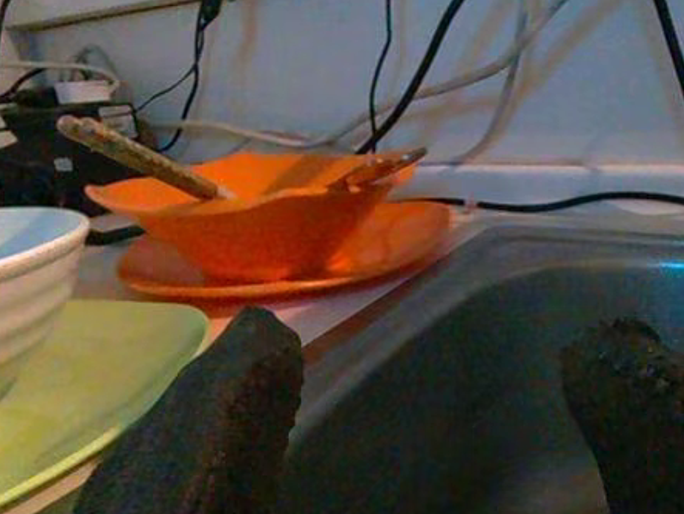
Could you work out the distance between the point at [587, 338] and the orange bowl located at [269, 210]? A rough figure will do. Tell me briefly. Roughly 9 inches.
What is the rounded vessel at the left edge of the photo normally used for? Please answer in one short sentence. It is normally used for holding or serving food.
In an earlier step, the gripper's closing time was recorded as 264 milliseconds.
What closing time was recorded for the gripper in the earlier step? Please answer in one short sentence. The recorded closing time was 264 milliseconds.
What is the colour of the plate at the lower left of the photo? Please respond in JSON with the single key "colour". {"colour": "light green"}
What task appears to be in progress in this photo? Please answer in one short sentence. The gripper appears to be handling or clearing dishes beside a sink.
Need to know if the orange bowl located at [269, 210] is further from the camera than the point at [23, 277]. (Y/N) Y.
